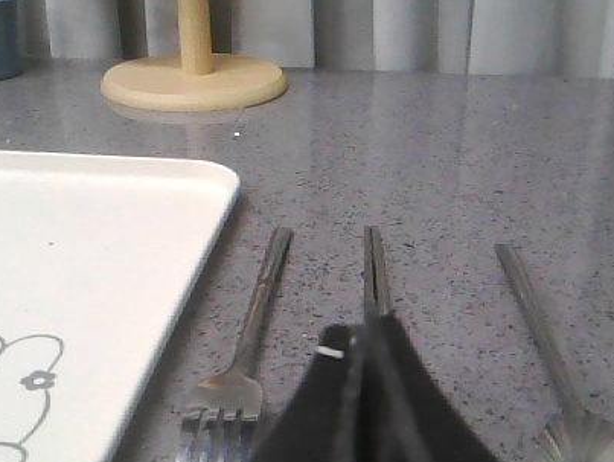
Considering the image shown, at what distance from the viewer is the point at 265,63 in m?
0.656

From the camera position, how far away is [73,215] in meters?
0.398

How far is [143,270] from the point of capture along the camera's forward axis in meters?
0.344

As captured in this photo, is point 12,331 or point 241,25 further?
point 241,25

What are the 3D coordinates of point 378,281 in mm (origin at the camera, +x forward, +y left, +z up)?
(334, -32, -22)

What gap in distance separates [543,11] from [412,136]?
0.756 ft

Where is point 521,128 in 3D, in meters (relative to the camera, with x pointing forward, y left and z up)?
(0.541, -0.158, 0.075)

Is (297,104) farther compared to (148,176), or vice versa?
(297,104)

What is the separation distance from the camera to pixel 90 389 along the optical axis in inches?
10.63

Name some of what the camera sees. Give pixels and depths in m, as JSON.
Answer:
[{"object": "chopsticks", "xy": [375, 269], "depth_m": 0.345}, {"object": "fork", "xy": [235, 383], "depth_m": 0.274}, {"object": "spoon", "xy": [578, 413], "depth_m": 0.258}]

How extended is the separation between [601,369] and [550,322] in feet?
0.109

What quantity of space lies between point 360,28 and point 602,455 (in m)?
0.521

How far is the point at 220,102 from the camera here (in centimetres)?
57.4

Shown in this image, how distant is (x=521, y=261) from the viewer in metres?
0.355

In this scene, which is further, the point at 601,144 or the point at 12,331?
the point at 601,144

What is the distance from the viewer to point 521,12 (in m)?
0.651

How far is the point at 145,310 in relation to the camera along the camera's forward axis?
1.035 feet

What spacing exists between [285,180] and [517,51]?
330mm
